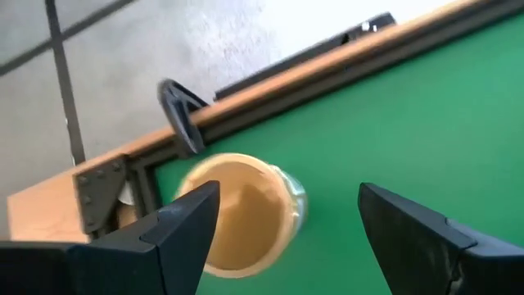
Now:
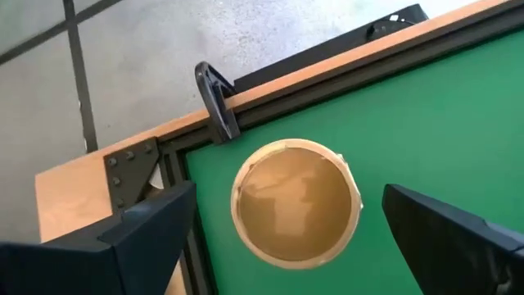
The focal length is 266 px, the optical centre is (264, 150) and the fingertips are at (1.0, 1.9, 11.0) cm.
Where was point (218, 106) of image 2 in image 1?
[182, 122]
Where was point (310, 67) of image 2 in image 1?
[277, 79]
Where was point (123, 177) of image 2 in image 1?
[93, 195]
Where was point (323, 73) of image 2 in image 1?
[288, 84]
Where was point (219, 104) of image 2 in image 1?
[184, 120]
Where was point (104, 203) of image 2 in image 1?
[76, 222]
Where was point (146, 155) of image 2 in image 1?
[114, 172]
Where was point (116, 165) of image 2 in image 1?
[88, 183]
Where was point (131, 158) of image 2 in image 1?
[100, 176]
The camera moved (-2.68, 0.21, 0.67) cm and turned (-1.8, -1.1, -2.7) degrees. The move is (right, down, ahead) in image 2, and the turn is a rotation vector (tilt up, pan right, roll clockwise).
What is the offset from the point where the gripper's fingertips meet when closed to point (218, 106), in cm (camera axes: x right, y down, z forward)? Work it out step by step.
Same point in image 1: (182, 122)
Lens distortion: small
Corrected for the turn = (182, 122) rotated by (1.8, 1.1, 2.7) degrees = (189, 110)
Parallax in x = 189 - 218 = -29 px
Pixels from centre = 189 - 264 = -75 px
Depth = (focal length * move right - pixels from centre * move ahead) / parallax = (266 * (-2.68) - (-75) * 0.67) / (-29) = (-712.88 - (-50.25)) / (-29) = -662.63 / (-29) = 22.8 cm
Right of the camera = (x - centre x) * depth / focal length = (218 - 264) * 22.8 / 266 = -3.9 cm
Down from the camera = (y - centre y) * depth / focal length = (106 - 150) * 22.8 / 266 = -3.8 cm
Offset = (right, down, depth) - fingertips = (-3.9, -3.8, 22.8) - (1.0, 1.9, 11.0) = (-4.9, -5.7, 11.8) cm
If I closed now, would that point be between the fingertips? no
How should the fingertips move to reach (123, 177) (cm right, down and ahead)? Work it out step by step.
Same point in image 1: (93, 195)
Lens distortion: small
Corrected for the turn = (93, 195) rotated by (1.8, 1.1, 2.7) degrees = (99, 178)
Parallax in x = 99 - 123 = -24 px
Pixels from centre = 99 - 264 = -165 px
Depth = (focal length * move right - pixels from centre * move ahead) / parallax = (266 * (-2.68) - (-165) * 0.67) / (-24) = (-712.88 - (-110.55)) / (-24) = -602.33 / (-24) = 25.1 cm
Right of the camera = (x - centre x) * depth / focal length = (123 - 264) * 25.1 / 266 = -13.3 cm
Down from the camera = (y - centre y) * depth / focal length = (177 - 150) * 25.1 / 266 = 2.5 cm
Offset = (right, down, depth) - fingertips = (-13.3, 2.5, 25.1) - (1.0, 1.9, 11.0) = (-14.3, 0.6, 14.1) cm
If I closed now, would that point be between the fingertips? no
